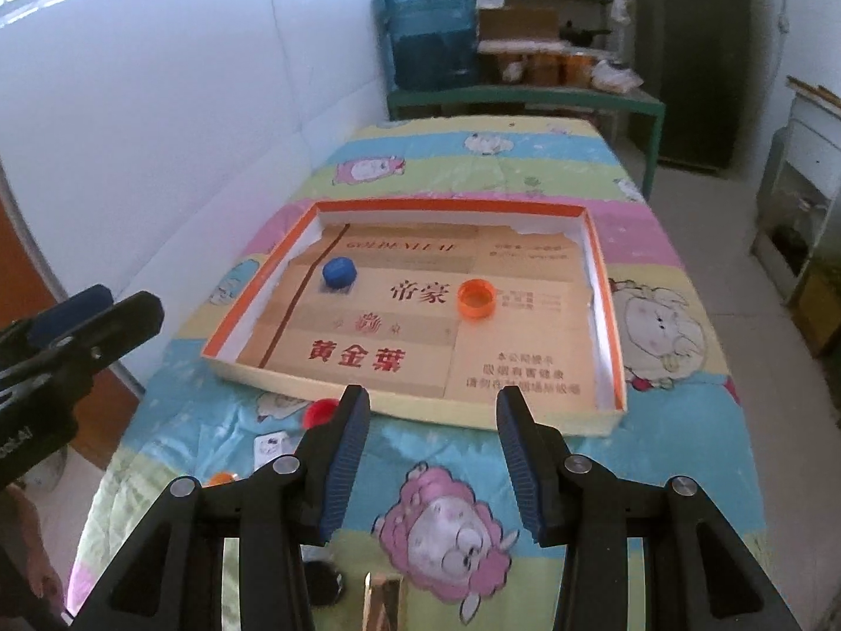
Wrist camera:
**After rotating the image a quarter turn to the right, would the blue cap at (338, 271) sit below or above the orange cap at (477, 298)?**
above

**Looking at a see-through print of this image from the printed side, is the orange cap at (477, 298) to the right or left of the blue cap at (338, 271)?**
right

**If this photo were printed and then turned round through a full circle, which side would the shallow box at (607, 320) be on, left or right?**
right

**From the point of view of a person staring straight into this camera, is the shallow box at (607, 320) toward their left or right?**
left

